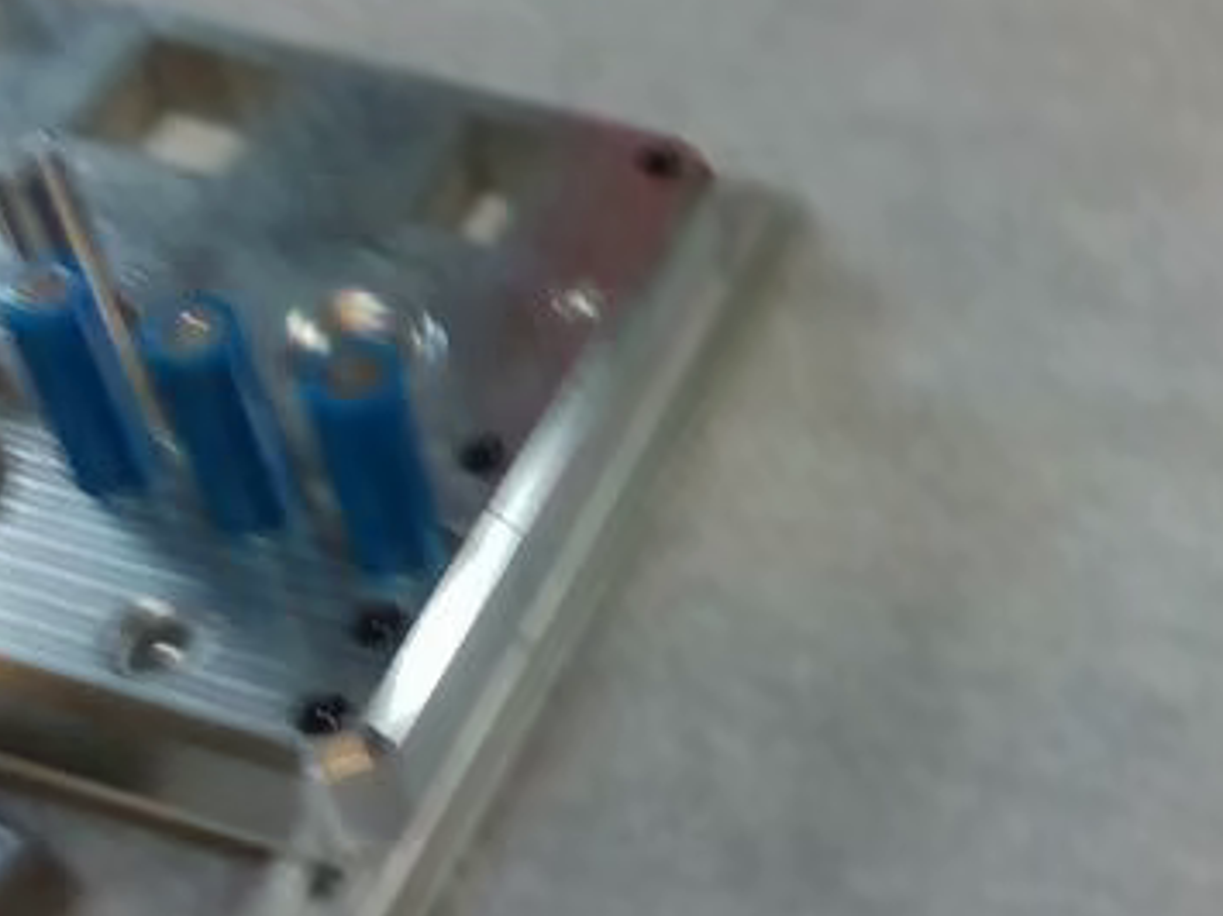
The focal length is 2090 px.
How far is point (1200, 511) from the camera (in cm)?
48.2
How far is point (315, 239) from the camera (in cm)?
45.6
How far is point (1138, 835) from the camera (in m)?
0.428
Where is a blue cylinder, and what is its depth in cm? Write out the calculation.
Pixel: (360, 408)
Edge pixels: (326, 468), (423, 444)
Size in the image = sqrt((423 - 326)^2 + (468 - 444)^2) = 100 px
Real size: about 1.8 cm
Distance from the camera = focal length * real size / size in the image = 2090 * 1.8 / 100 = 37.6 cm
